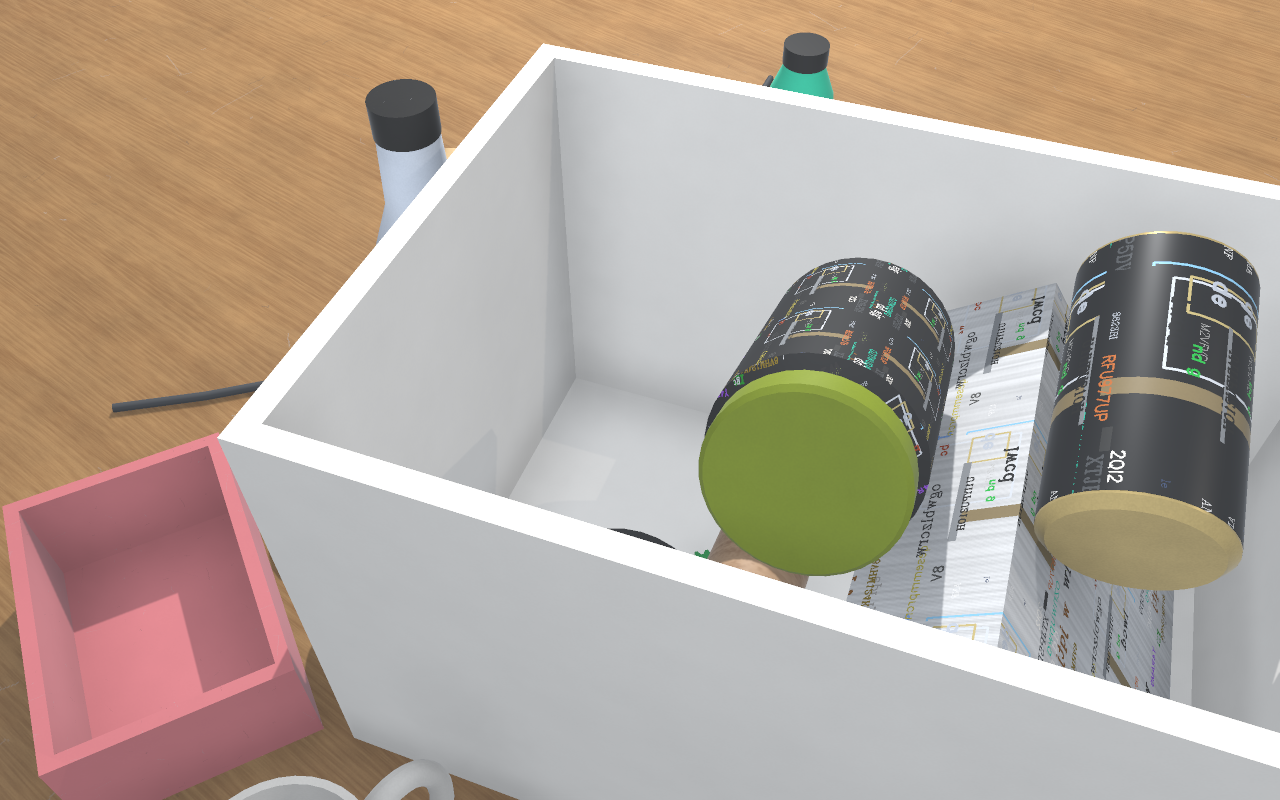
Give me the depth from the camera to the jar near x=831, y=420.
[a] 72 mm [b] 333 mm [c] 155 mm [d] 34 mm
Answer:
[b]
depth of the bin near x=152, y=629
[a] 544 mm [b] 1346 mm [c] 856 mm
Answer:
[a]
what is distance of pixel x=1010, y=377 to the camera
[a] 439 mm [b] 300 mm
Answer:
[a]
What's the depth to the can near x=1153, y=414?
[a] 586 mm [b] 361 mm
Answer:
[b]
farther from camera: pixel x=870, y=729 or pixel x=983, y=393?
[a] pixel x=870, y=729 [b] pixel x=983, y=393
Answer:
[b]
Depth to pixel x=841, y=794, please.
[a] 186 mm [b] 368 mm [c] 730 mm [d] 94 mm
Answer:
[b]
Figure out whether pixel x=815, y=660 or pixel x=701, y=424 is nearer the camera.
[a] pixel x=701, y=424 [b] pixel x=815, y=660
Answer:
[b]
